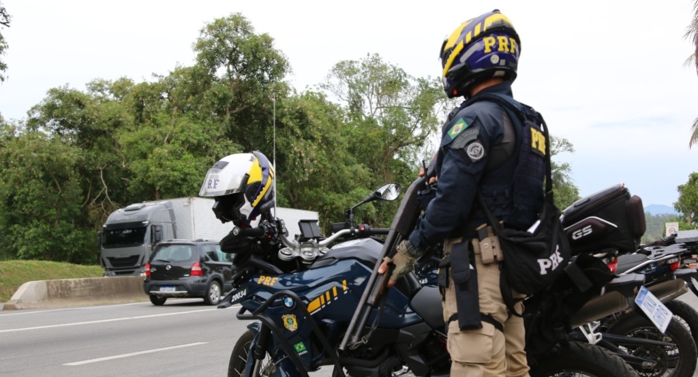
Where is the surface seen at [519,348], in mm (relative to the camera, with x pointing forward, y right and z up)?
(3104, 748, -702)

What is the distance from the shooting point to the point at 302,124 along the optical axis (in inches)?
1217

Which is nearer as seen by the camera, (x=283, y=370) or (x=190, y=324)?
(x=283, y=370)

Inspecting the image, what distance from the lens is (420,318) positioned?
3627mm

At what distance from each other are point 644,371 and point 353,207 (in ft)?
7.13

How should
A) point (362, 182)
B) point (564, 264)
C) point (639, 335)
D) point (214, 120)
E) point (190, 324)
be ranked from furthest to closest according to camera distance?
1. point (362, 182)
2. point (214, 120)
3. point (190, 324)
4. point (639, 335)
5. point (564, 264)

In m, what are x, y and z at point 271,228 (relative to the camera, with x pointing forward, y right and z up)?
(4.34, -0.48, -0.25)

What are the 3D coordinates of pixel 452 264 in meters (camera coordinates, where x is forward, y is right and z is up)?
(2.98, 0.44, -0.32)

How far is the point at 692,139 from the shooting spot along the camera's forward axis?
23.8 metres

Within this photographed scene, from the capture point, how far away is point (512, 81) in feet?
10.6

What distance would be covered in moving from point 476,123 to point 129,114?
3391 centimetres

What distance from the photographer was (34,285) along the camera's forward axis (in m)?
16.9

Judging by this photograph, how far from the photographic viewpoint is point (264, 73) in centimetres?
3002

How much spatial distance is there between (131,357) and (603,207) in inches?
250

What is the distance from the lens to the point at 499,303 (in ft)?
9.64

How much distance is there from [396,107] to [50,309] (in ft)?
94.5

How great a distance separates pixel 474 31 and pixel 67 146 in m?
30.2

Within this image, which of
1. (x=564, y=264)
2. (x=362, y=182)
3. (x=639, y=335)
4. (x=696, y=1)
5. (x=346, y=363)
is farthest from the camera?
(x=362, y=182)

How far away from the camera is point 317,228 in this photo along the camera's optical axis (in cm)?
443

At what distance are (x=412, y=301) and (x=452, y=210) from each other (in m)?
0.86

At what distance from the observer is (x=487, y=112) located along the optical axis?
9.86 ft

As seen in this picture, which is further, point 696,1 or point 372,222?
point 372,222

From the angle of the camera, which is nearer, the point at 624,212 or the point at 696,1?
the point at 624,212
